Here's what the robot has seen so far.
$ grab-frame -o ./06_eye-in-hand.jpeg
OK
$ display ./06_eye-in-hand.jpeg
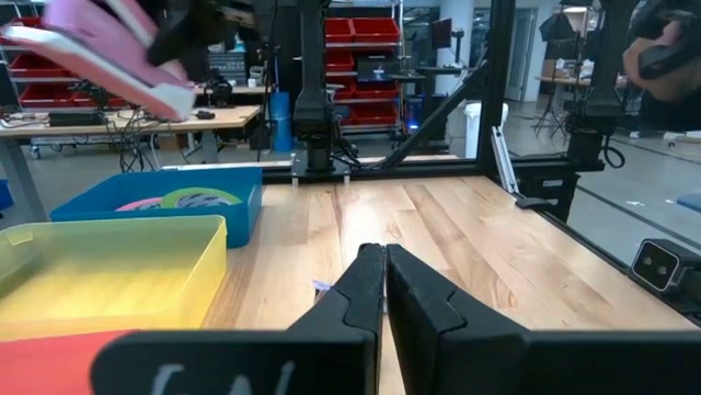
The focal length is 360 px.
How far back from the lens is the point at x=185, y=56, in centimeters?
around 34.5 centimeters
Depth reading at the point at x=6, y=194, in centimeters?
around 257.3 centimeters
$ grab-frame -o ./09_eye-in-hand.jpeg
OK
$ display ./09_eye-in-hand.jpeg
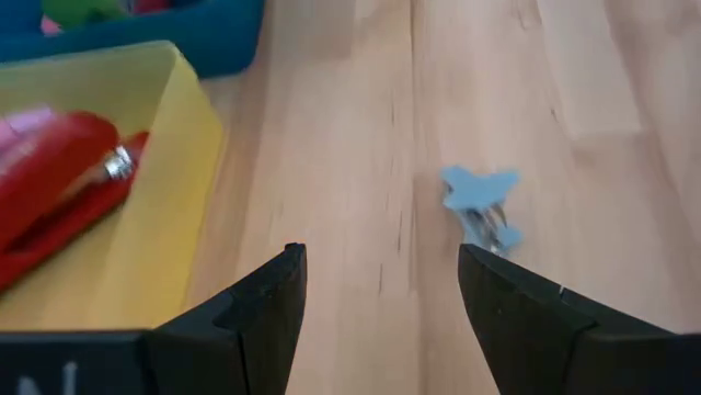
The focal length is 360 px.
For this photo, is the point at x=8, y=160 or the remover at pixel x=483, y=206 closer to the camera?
the remover at pixel x=483, y=206
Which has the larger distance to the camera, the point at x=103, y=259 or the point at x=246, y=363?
the point at x=103, y=259
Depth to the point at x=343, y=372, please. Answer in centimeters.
around 18.5 centimeters
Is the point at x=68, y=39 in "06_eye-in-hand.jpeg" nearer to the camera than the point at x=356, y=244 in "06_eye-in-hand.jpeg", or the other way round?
the point at x=68, y=39 in "06_eye-in-hand.jpeg"
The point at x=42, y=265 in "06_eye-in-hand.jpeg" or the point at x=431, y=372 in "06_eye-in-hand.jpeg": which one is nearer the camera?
the point at x=431, y=372 in "06_eye-in-hand.jpeg"
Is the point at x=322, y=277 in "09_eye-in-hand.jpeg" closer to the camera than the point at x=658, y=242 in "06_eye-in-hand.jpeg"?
yes
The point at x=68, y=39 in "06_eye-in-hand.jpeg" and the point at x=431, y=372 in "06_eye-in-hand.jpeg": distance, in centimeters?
around 31.9 centimeters
